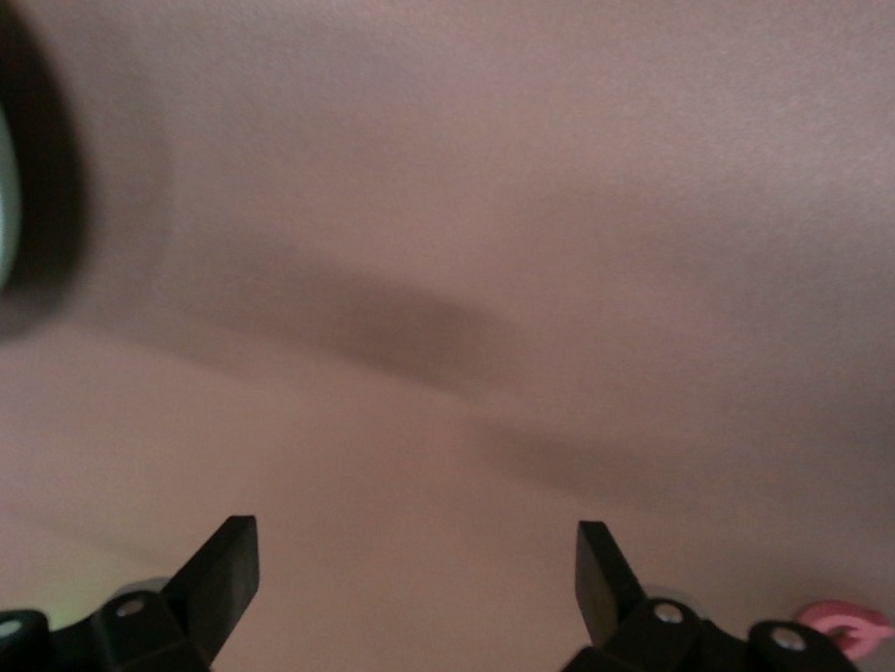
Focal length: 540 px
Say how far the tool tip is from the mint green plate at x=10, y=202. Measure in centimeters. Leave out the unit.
20.0
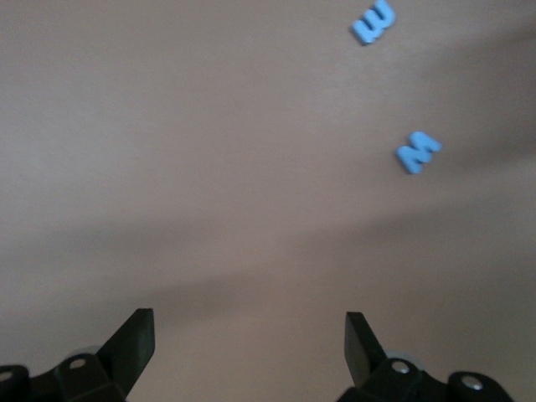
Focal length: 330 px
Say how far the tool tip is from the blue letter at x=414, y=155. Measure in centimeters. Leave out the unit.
25.5
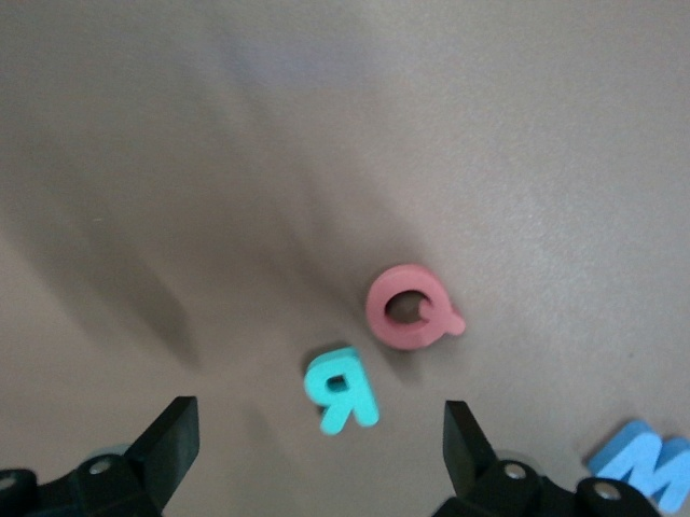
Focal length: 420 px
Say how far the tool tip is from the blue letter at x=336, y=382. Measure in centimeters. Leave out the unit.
1.8
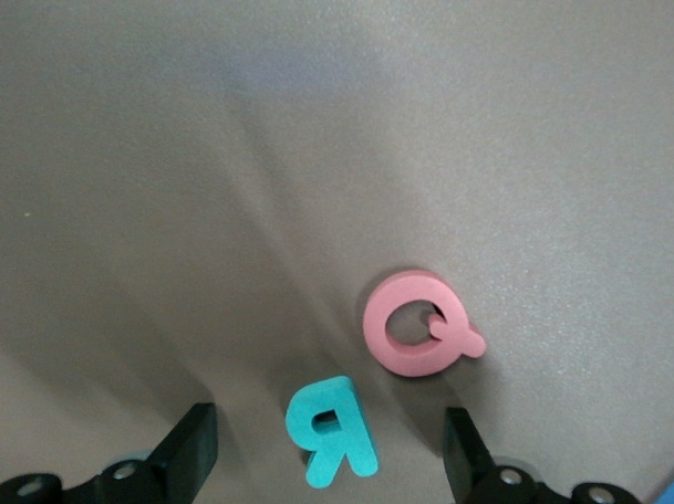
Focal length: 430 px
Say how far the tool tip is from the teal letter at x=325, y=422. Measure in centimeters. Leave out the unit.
2.2
